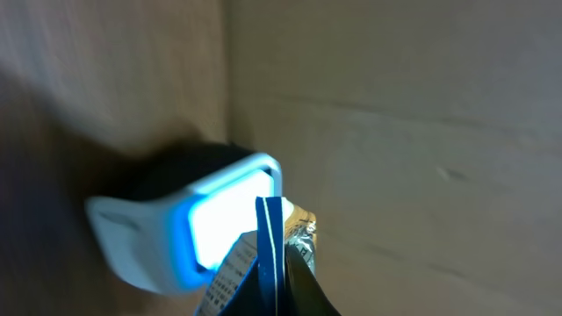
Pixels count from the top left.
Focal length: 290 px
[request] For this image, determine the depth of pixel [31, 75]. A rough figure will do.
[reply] 16 cm
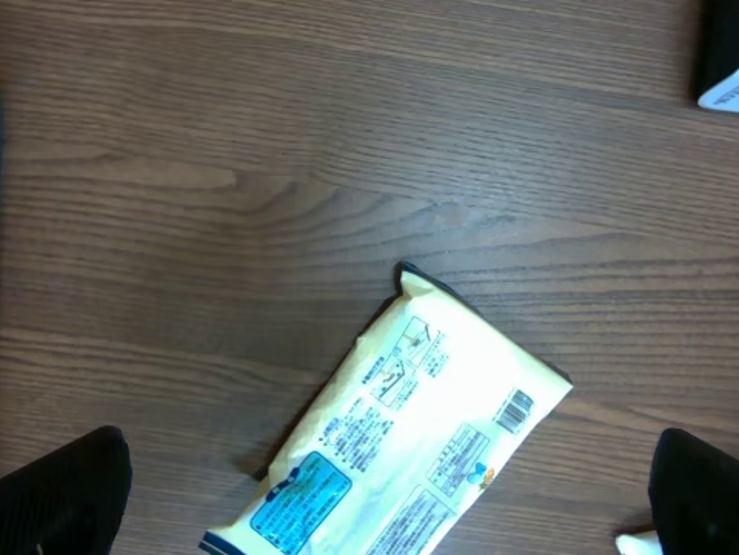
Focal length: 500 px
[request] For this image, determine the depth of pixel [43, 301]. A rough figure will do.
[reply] 34 cm
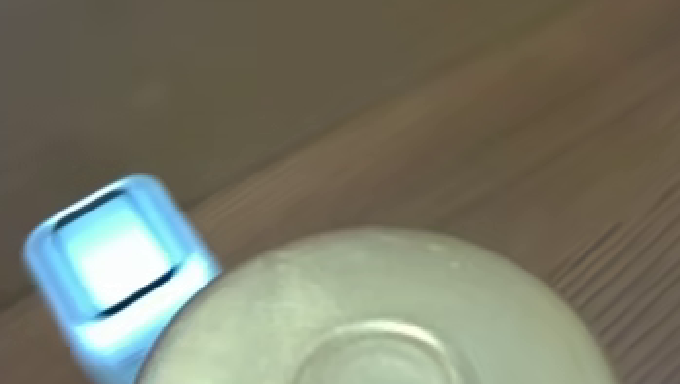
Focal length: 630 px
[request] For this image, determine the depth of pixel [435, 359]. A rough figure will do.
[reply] 7 cm
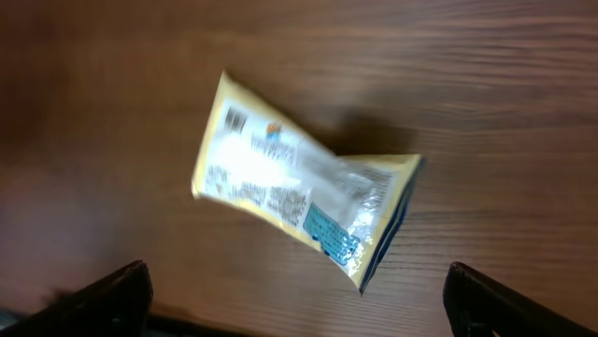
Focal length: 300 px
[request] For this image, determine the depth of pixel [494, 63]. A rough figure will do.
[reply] 25 cm
